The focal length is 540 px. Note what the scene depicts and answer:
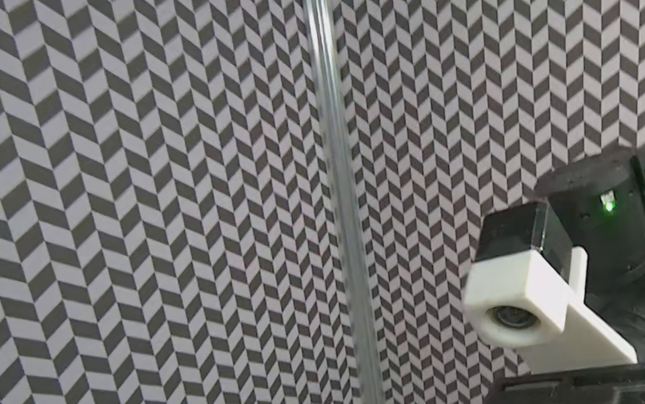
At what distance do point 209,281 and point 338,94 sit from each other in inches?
12.71

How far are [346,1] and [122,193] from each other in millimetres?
396

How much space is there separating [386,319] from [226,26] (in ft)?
1.51

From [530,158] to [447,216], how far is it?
6.26 inches

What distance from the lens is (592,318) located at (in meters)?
0.20

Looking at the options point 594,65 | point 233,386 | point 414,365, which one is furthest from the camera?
point 414,365

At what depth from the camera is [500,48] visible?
2.342 feet

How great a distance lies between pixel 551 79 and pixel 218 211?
0.46 meters

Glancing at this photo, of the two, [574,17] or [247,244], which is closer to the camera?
[574,17]

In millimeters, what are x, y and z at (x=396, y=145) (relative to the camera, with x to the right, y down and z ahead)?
(118, -79, 844)

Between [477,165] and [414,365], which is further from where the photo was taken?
[414,365]

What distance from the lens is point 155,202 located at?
722mm

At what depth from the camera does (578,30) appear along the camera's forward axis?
0.64 meters

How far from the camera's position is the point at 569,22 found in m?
0.65

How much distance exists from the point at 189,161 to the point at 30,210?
0.538 ft

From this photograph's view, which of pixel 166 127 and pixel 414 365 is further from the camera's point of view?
pixel 414 365

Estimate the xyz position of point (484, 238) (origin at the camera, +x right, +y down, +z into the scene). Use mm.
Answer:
(62, 13, 200)

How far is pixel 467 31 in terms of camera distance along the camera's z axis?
0.74 metres

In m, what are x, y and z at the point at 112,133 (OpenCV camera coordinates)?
(-0.203, -0.061, 0.690)

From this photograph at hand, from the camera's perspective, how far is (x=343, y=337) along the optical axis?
0.94m

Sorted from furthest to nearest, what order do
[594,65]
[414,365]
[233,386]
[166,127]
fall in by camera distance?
[414,365] → [233,386] → [166,127] → [594,65]

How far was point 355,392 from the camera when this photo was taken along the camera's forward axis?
0.96 meters

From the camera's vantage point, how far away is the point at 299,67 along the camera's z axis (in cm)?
85.9
